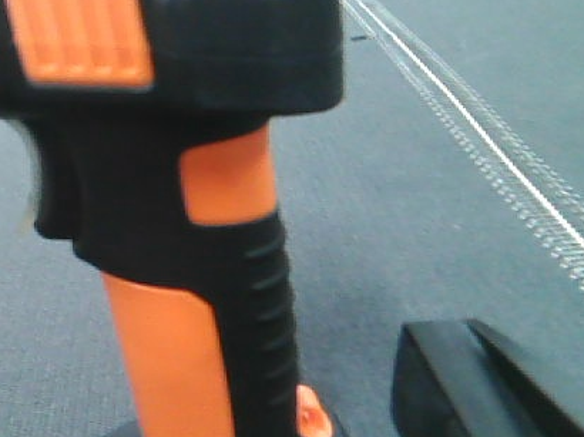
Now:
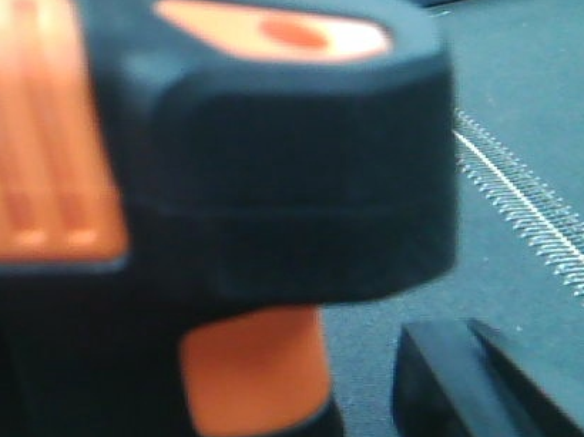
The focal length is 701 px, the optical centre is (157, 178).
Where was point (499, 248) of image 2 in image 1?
[450, 167]
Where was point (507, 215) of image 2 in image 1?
[461, 141]
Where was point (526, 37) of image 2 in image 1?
out of view
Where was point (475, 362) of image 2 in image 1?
on the gripper
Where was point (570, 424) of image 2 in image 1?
on the gripper
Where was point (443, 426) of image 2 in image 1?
on the gripper
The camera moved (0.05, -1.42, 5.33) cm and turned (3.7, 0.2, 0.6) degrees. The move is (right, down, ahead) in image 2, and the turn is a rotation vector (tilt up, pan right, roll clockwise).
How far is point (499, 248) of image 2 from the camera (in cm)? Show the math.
Match in image 1: (450, 167)
Lens distortion: small
Without the rotation = (450, 167) rotated by (-3.7, -0.2, -0.6) degrees = (448, 209)
Disparity in x = 448 - 499 = -51 px
Pixels from centre = 448 - 157 = 291 px
Depth = (focal length * move right - pixels from centre * move ahead) / disparity = (701 * 0.05 - 291 * 5.33) / (-51) = (35.05 - 1551.03) / (-51) = -1515.98 / (-51) = 29.7 cm
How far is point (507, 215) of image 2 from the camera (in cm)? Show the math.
Match in image 1: (461, 141)
Lens distortion: small
Without the rotation = (461, 141) rotated by (-3.7, -0.2, -0.6) degrees = (457, 183)
Disparity in x = 457 - 507 = -50 px
Pixels from centre = 457 - 157 = 300 px
Depth = (focal length * move right - pixels from centre * move ahead) / disparity = (701 * 0.05 - 300 * 5.33) / (-50) = (35.05 - 1599) / (-50) = -1563.95 / (-50) = 31.3 cm
